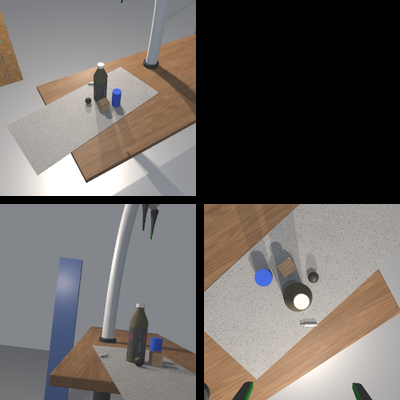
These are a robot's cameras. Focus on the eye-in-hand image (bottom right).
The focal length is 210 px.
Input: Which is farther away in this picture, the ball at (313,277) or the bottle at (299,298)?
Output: the ball
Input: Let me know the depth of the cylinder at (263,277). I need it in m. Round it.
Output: 0.49 metres
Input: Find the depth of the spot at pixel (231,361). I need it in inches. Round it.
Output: 24 inches
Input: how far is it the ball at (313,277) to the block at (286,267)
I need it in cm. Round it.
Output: 8 centimetres
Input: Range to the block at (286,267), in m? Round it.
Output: 0.53 metres
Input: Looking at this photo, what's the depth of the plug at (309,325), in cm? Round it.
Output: 60 centimetres
